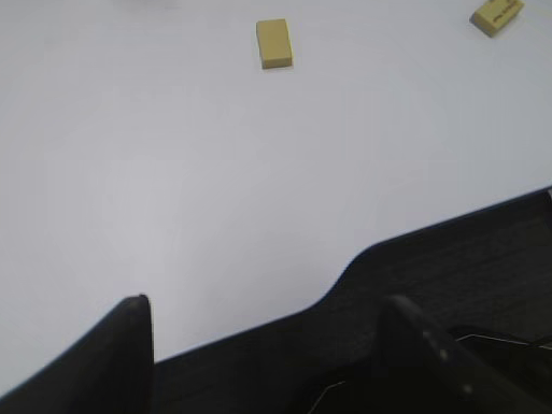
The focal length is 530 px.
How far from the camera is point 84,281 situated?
31.8 cm

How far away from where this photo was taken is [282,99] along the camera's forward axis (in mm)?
367

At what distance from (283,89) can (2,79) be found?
193mm

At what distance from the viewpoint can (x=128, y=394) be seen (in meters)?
0.101

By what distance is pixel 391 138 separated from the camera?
0.363 metres

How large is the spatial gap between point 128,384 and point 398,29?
35.4cm

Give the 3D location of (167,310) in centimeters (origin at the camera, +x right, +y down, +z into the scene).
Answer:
(-6.5, 6.2, 31.6)

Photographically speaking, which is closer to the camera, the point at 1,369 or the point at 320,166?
the point at 1,369

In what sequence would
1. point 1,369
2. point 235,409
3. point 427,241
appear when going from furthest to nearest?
point 427,241, point 235,409, point 1,369

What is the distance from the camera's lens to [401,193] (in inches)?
13.81

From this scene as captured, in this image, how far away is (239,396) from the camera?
3.225 ft

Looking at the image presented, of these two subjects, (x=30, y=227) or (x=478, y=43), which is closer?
(x=30, y=227)

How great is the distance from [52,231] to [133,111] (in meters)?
0.096

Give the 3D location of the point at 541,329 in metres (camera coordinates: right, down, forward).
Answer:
(0.509, 0.235, 1.057)

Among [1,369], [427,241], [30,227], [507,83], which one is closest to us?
[1,369]

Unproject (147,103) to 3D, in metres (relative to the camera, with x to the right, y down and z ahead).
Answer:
(-0.088, -0.071, 0.358)

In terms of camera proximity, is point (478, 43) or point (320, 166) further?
point (478, 43)

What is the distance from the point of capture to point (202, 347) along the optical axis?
0.312 m

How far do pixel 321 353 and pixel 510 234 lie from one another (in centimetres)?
46.2

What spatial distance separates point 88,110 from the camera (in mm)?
354

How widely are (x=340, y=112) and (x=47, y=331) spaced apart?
0.233 metres

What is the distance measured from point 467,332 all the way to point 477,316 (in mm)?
58

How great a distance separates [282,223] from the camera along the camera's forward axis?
0.338 m
